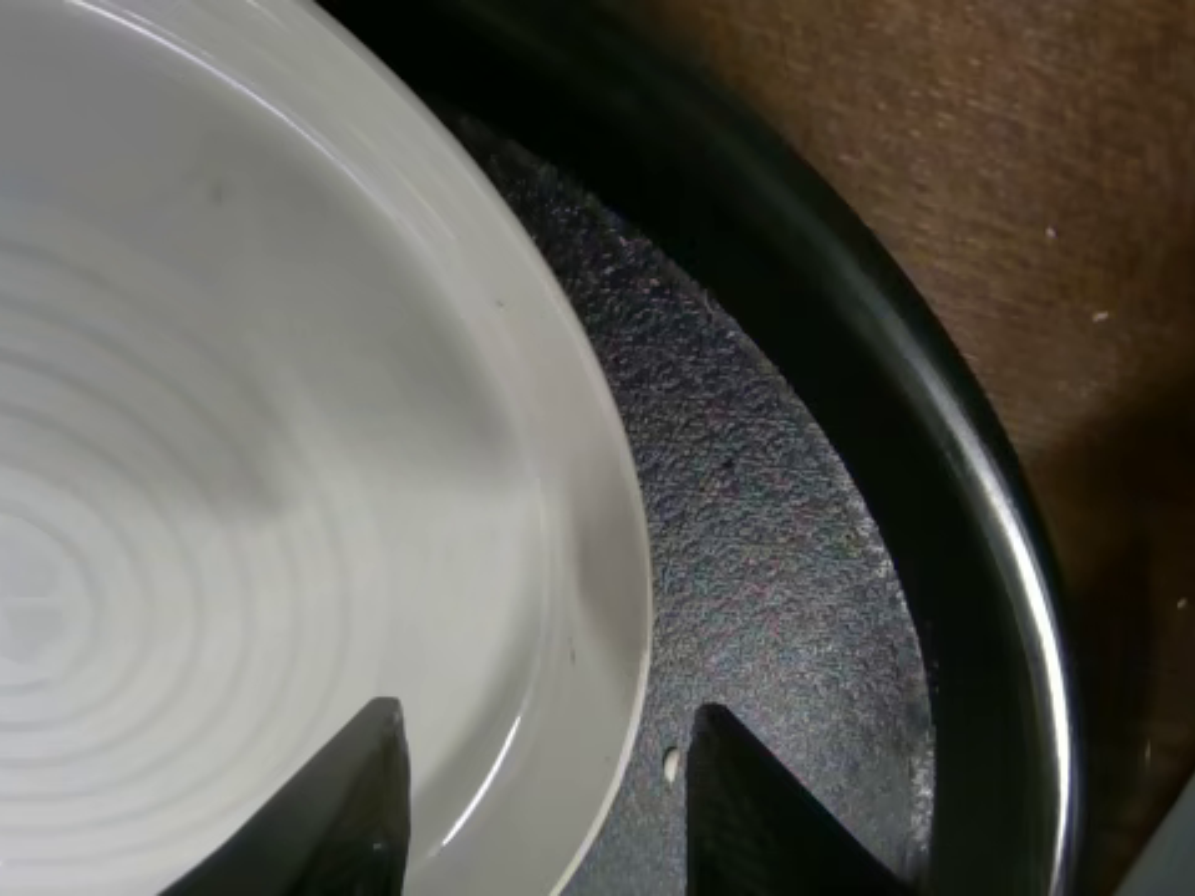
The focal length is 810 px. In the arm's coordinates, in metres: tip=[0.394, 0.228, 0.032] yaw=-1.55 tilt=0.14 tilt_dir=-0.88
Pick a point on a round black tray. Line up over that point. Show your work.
Round black tray: at (837, 499)
Going straight down, the gripper lands at: (513, 616)
Offset right in the image ≈ 0.051 m
Offset up in the image ≈ 0.015 m
Image right, in the arm's axes = (cos(yaw), sin(yaw)) = (cos(-1.55), sin(-1.55)) = (0.021, -1.000)
Image up, in the arm's axes = (-sin(yaw), cos(yaw)) = (1.000, 0.021)
Move = offset right × image right + offset up × image up = 0.051 × (0.021, -1.000) + 0.015 × (1.000, 0.021) = (0.016, -0.051) m
New position = tip + move = (0.394, 0.228) + (0.016, -0.051) = (0.410, 0.177) m
Distance to move = √(0.016² + (-0.051)²) = 0.053 m
Lined up already (within 0.02 m)? 0.053 ≥ 0.02, so no
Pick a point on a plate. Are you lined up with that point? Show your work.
Plate: at (118, 449)
Going straight down, the gripper lands at: (513, 616)
Offset right in the image ≈ -0.055 m
Offset up in the image ≈ 0.027 m
Image right, in the arm's axes = (cos(yaw), sin(yaw)) = (cos(-1.55), sin(-1.55)) = (0.021, -1.000)
Image up, in the arm's axes = (-sin(yaw), cos(yaw)) = (1.000, 0.021)
Move = offset right × image right + offset up × image up = -0.055 × (0.021, -1.000) + 0.027 × (1.000, 0.021) = (0.026, 0.056) m
New position = tip + move = (0.394, 0.228) + (0.026, 0.056) = (0.420, 0.284) m
Distance to move = √(0.026² + 0.056²) = 0.062 m
Lined up (within 0.02 m)? 0.062 ≥ 0.02, so no
